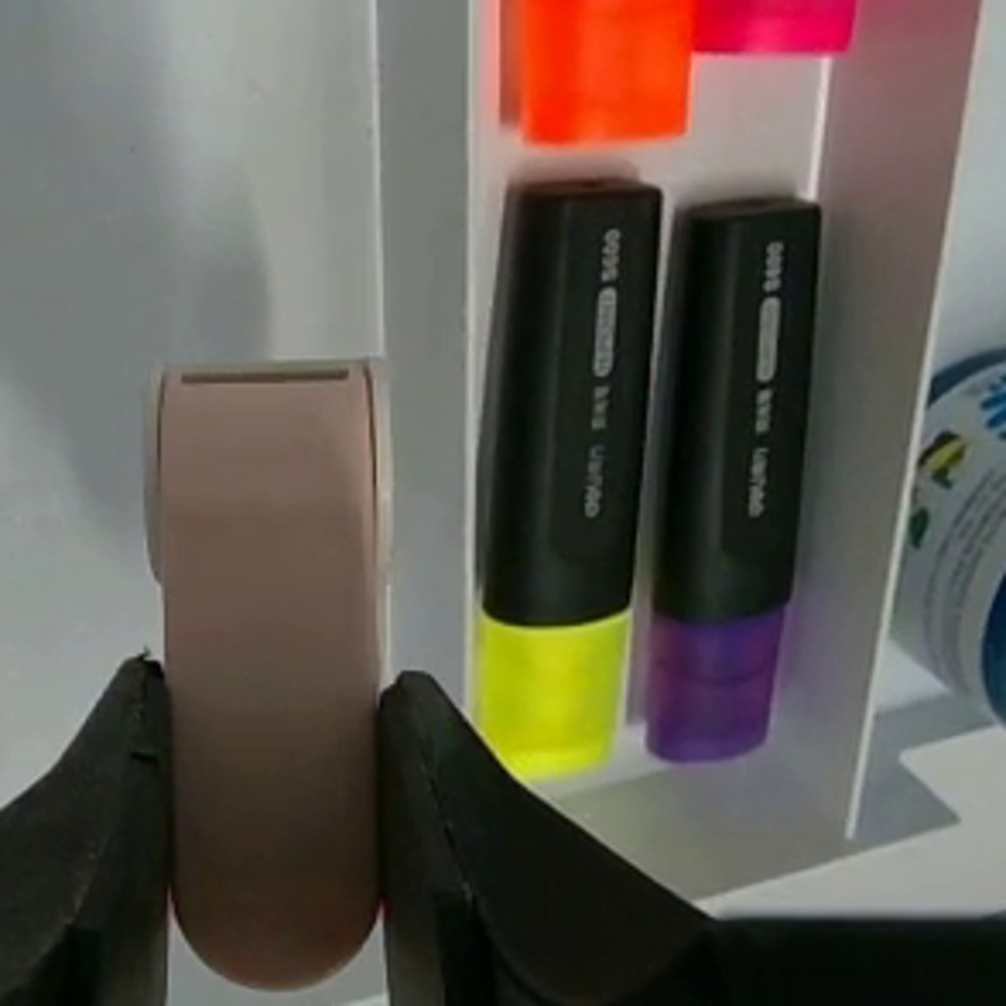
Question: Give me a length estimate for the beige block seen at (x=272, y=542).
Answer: about 62 mm

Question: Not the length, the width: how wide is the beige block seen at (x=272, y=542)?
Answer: about 21 mm

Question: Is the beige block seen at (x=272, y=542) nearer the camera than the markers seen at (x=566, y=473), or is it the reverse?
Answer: the beige block

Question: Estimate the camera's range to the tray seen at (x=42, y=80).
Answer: about 184 mm

